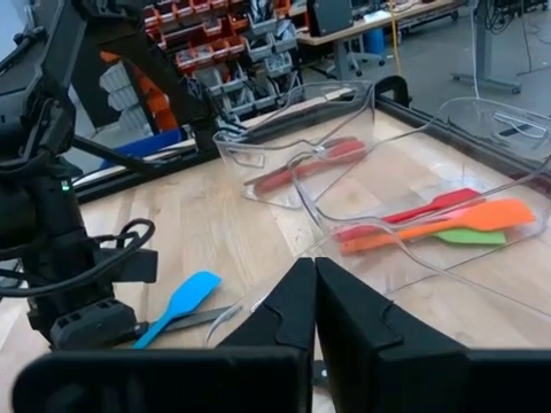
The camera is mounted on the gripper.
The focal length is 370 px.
The distance from the camera to pixel 403,322 is 6.5 cm.
The distance from the camera to pixel 223,117 is 78.6 cm.
The distance from the camera to pixel 164,108 is 255.3 cm.
The distance from the camera to pixel 87,28 is 43.3 cm.
